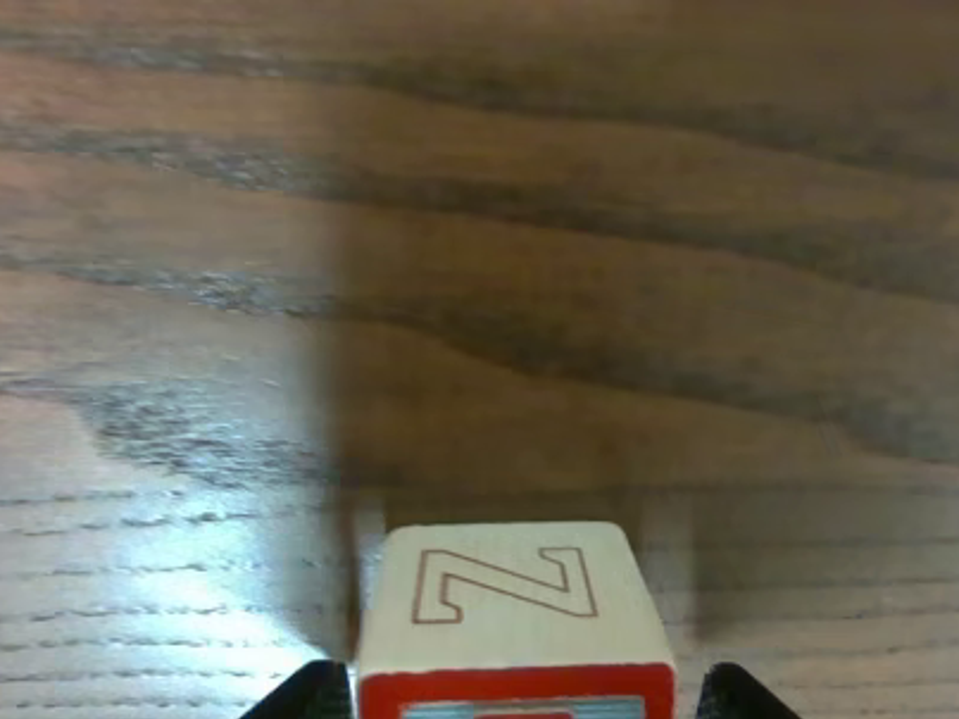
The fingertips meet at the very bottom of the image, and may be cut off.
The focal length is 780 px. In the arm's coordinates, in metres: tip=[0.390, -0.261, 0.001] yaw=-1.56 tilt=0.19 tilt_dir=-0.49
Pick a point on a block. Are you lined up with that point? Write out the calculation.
Block: pixel (515, 653)
Spot straight below the gripper: (510, 703)
Error right in the picture ≈ -0.002 m
Error up in the picture ≈ 0.020 m
Picture right, in the arm's axes = (cos(yaw), sin(yaw)) = (cos(-1.56), sin(-1.56)) = (0.011, -1.000)
Picture up, in the arm's axes = (-sin(yaw), cos(yaw)) = (1.000, 0.011)
Move = error right * picture right + error up * picture up = -0.002 * (0.011, -1.000) + 0.020 * (1.000, 0.011) = (0.020, 0.002) m
Goal = tip + move = (0.390, -0.261) + (0.020, 0.002) = (0.410, -0.259) m
Length of the move = sqrt(0.020^2 + 0.002^2) = 0.02010 m
Lined up (within 0.02 m)? 0.02010 >= 0.02, so no
